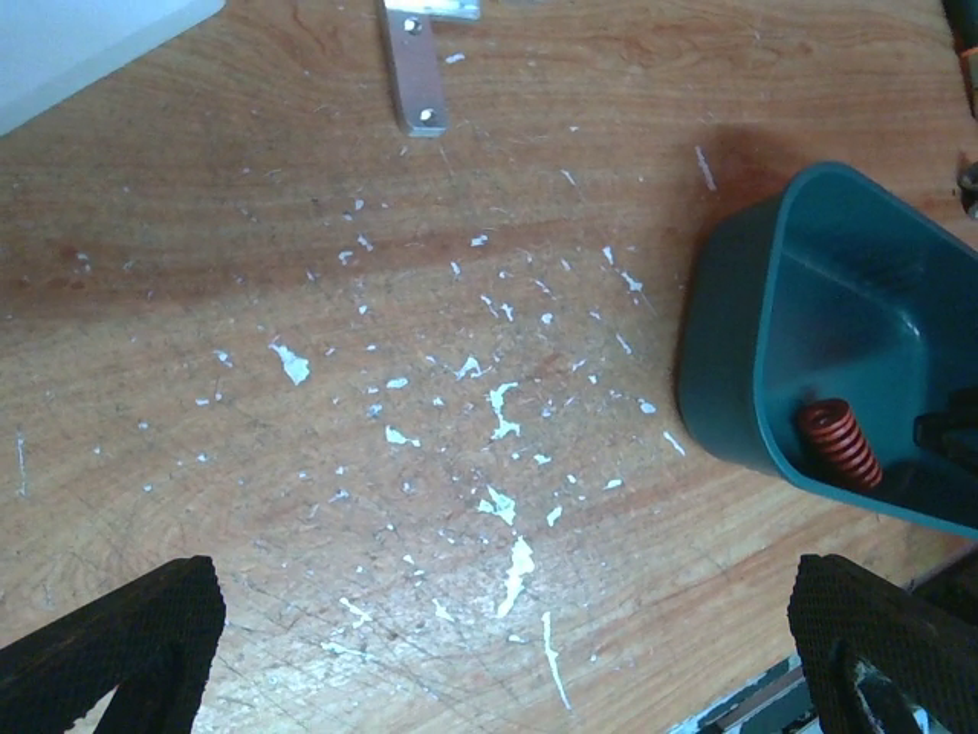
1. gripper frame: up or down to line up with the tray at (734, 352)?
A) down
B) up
A) down
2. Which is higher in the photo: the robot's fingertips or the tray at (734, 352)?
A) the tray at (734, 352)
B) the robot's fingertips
A) the tray at (734, 352)
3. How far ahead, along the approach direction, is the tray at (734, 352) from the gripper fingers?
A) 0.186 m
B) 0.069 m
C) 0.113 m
A) 0.186 m
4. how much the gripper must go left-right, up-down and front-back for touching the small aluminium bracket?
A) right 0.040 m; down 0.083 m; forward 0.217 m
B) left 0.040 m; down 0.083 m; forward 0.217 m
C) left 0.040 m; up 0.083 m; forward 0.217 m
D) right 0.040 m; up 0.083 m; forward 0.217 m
C) left 0.040 m; up 0.083 m; forward 0.217 m
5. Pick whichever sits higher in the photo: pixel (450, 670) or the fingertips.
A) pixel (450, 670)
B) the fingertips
B) the fingertips
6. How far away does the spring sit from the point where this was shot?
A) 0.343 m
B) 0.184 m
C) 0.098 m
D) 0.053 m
A) 0.343 m
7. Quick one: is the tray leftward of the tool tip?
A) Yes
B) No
B) No
